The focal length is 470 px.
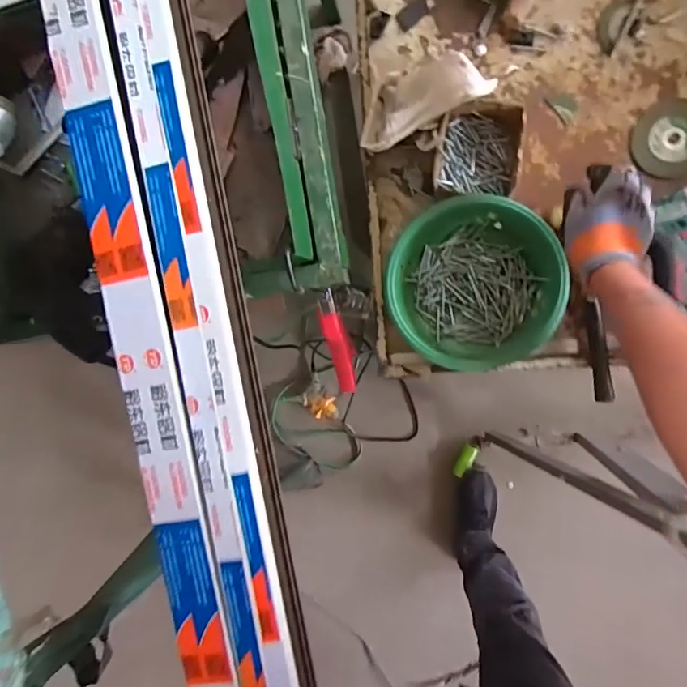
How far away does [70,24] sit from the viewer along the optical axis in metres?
0.41

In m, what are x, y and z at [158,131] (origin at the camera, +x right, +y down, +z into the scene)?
(-0.170, -0.195, 0.430)

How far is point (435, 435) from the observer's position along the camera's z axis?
4.229ft

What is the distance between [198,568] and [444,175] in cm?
57.3

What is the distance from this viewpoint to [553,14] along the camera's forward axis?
0.64 meters

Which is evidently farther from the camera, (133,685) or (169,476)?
(133,685)

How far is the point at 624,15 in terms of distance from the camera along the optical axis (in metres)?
0.61

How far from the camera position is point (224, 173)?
0.65m

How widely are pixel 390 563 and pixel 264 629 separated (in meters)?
1.04

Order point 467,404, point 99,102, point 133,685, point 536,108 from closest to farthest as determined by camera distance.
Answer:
point 99,102 < point 536,108 < point 133,685 < point 467,404

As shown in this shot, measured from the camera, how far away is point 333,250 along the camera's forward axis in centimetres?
58.5

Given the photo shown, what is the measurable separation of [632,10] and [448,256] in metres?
0.40

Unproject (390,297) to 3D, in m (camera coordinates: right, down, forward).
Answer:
(0.063, -0.062, 0.623)

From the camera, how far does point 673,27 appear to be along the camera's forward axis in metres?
0.60

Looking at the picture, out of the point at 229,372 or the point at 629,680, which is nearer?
the point at 229,372

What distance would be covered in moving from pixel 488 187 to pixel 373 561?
1.14 m

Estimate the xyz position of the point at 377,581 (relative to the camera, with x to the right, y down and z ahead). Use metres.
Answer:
(0.103, 0.702, 1.386)

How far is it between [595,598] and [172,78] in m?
1.24

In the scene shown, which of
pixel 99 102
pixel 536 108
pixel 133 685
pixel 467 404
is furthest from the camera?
pixel 467 404

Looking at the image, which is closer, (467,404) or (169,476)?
(169,476)

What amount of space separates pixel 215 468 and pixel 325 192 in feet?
1.16

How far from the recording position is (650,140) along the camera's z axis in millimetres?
618

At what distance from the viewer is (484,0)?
25.28 inches
